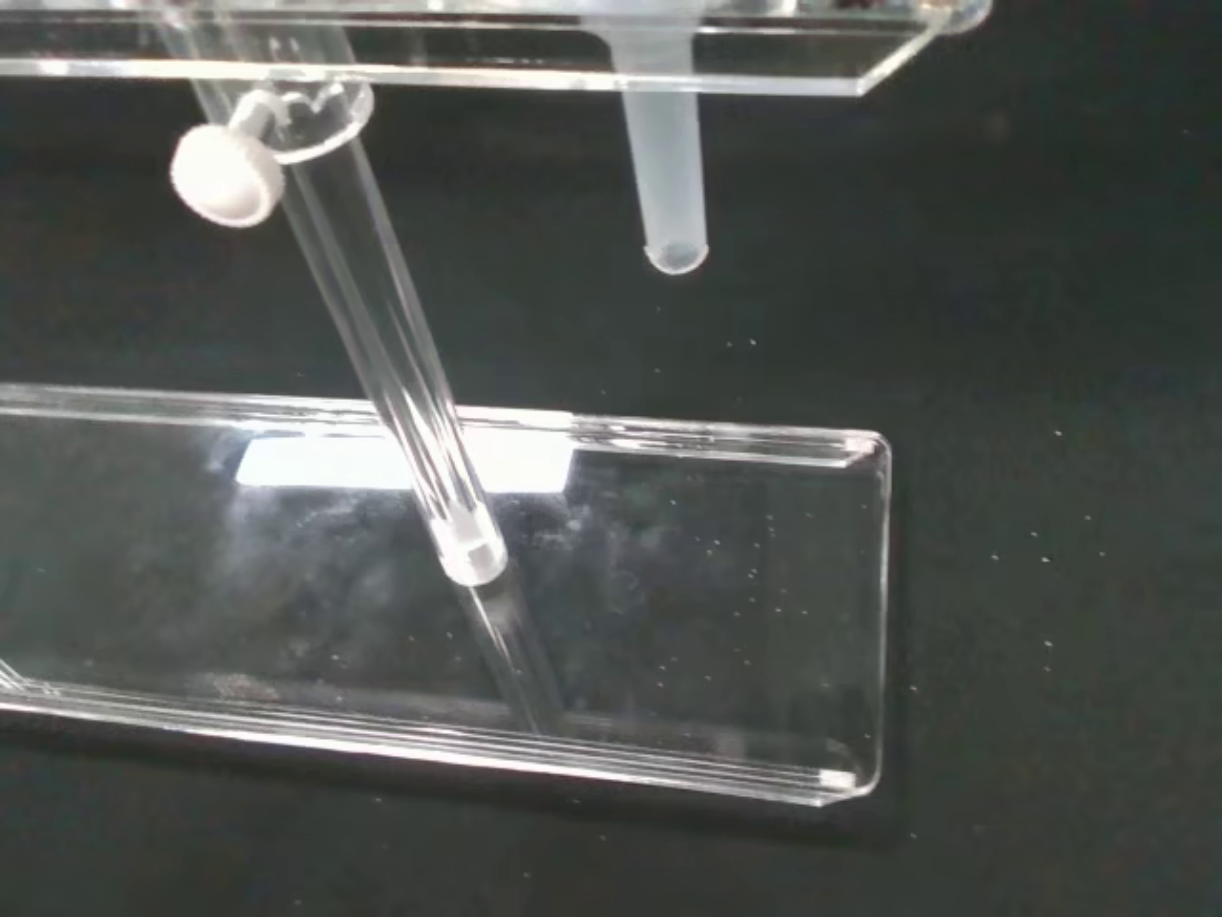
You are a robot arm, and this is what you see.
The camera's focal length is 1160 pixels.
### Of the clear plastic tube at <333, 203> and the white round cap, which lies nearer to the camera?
The white round cap.

